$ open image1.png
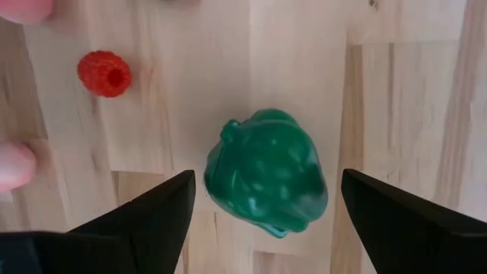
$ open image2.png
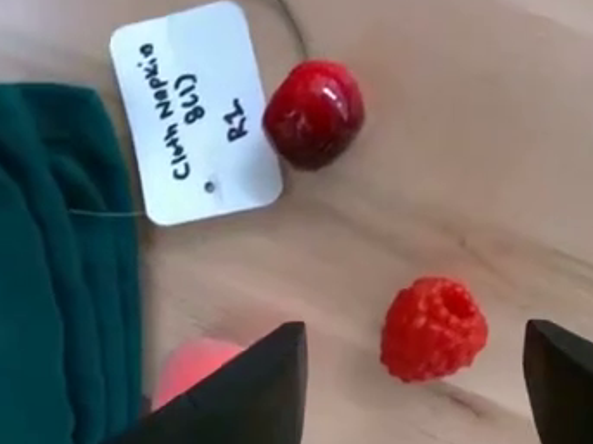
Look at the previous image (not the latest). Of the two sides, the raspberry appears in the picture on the left.
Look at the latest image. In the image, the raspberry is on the right.
